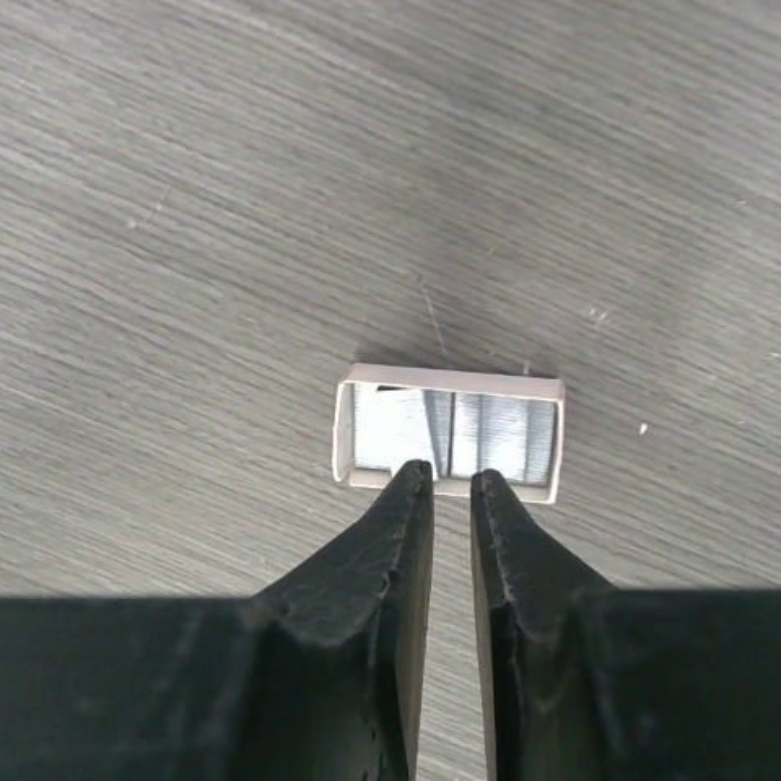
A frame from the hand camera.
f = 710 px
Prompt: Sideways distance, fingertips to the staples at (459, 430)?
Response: right by 0.002 metres

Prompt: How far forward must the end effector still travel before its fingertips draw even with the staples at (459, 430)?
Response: 0.029 metres

